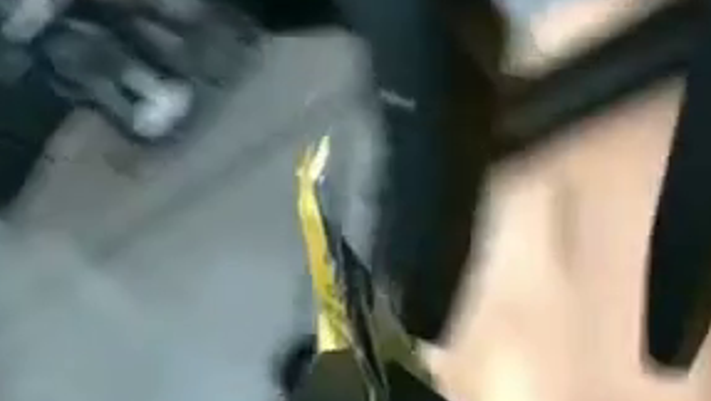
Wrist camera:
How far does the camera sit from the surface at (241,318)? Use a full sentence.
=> Along the camera's viewing axis, the surface at (241,318) is 267.2 centimeters out.
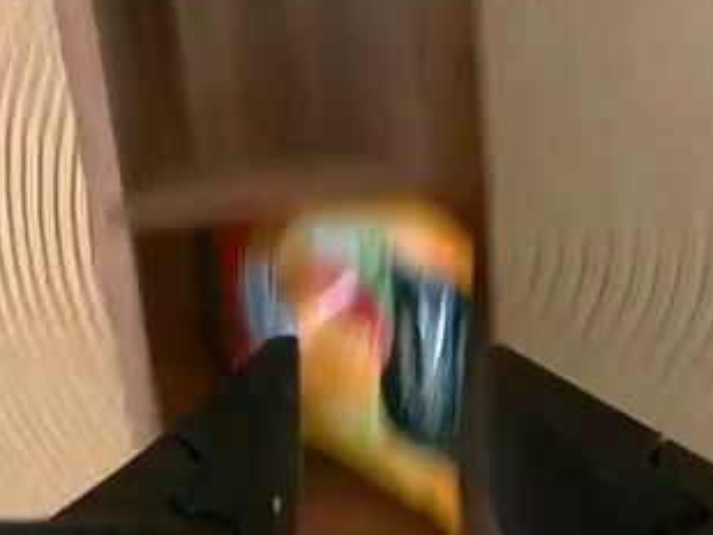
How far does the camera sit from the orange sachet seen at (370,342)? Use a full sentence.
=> Along the camera's viewing axis, the orange sachet seen at (370,342) is 14.5 centimeters out.
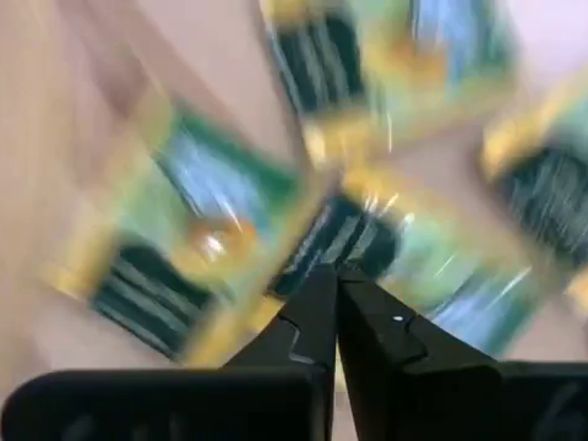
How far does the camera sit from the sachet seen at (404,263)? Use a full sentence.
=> Along the camera's viewing axis, the sachet seen at (404,263) is 13.0 centimeters out.
